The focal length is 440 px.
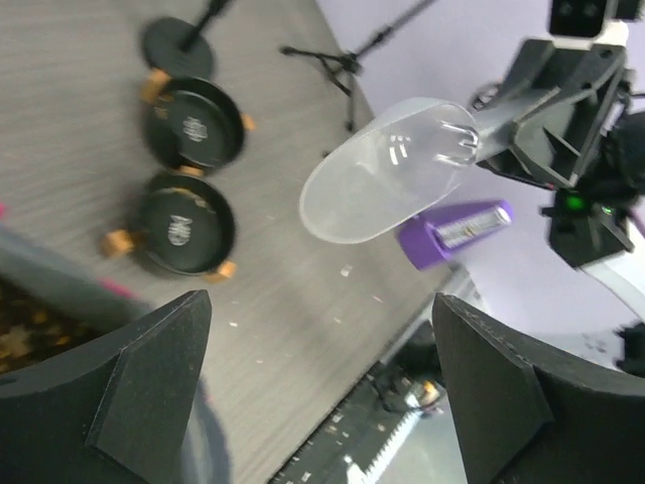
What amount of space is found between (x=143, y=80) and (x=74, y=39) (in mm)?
88

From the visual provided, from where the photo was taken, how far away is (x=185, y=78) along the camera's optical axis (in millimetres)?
569

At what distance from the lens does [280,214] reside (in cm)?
68.0

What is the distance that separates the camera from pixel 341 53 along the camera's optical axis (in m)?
0.893

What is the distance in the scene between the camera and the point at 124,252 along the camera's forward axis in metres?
0.511

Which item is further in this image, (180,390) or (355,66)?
(355,66)

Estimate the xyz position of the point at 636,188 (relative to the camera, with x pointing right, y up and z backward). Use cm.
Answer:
(26.2, 4.5, -35.6)

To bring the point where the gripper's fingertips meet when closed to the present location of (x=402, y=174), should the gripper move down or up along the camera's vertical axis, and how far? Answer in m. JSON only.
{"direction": "up", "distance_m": 0.054}

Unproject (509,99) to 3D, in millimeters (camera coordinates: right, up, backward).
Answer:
(129, 98, -297)

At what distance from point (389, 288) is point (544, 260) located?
1.100 feet

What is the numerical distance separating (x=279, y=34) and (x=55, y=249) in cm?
53.8

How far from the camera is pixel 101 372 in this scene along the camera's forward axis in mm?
79

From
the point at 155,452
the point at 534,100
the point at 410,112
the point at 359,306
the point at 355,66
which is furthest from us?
the point at 355,66

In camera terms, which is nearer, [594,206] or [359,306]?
[594,206]

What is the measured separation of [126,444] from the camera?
0.286 feet

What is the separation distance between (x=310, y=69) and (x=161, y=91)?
0.352 metres

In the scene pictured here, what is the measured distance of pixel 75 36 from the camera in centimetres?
53.9

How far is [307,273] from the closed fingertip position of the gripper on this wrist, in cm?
53.9

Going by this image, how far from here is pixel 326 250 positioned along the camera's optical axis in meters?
0.725

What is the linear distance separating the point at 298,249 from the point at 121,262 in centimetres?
26.7

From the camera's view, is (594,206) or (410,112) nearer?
(410,112)

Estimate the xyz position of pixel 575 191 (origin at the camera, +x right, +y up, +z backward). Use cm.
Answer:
(23.6, 4.7, -39.9)

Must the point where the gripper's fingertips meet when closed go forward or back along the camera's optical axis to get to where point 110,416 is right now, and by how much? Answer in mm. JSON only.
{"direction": "back", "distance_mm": 69}

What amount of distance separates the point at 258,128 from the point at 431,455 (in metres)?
0.633

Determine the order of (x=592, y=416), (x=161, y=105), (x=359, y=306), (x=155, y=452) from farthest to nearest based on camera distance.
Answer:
(x=359, y=306) → (x=161, y=105) → (x=155, y=452) → (x=592, y=416)

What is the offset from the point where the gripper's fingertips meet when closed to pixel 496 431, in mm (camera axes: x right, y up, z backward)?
(39, -22, 56)

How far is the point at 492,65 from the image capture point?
2.540 feet
